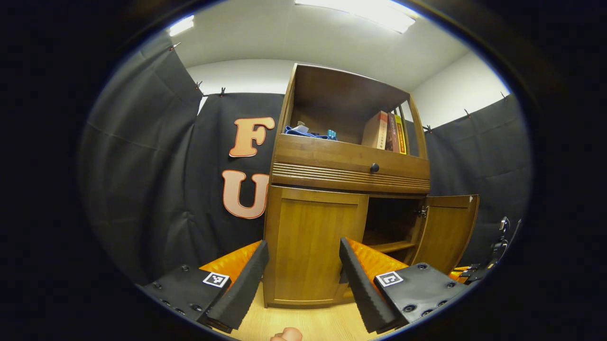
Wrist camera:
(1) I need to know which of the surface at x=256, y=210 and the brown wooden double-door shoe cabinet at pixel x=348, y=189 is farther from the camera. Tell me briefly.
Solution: The more distant is the surface at x=256, y=210.
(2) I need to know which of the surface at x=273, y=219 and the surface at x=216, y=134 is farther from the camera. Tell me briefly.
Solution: The more distant is the surface at x=216, y=134.
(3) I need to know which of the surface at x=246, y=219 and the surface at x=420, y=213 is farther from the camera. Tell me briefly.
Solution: The more distant is the surface at x=246, y=219.
